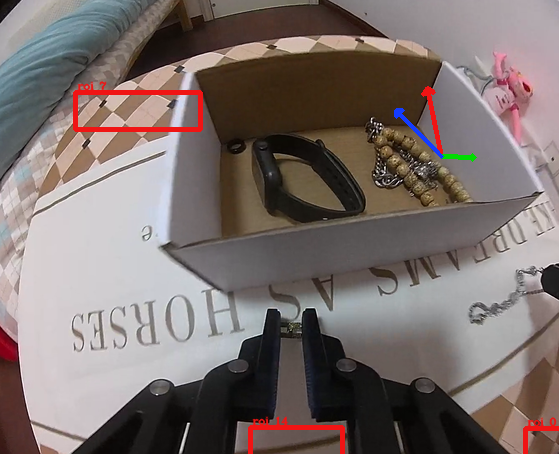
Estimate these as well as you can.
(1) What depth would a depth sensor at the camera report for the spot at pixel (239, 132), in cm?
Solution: about 18 centimeters
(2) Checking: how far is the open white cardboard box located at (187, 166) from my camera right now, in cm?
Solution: about 11 centimeters
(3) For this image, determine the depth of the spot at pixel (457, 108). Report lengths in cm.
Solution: about 13 centimeters
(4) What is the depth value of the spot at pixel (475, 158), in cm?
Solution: about 13 centimeters
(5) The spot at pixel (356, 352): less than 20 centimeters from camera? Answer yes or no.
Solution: yes
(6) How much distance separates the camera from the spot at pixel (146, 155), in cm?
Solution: about 20 centimeters
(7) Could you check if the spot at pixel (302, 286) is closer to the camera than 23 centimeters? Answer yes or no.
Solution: yes
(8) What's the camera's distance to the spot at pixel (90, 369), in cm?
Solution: about 12 centimeters
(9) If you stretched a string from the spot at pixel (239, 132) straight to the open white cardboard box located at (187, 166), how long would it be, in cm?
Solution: about 8 centimeters
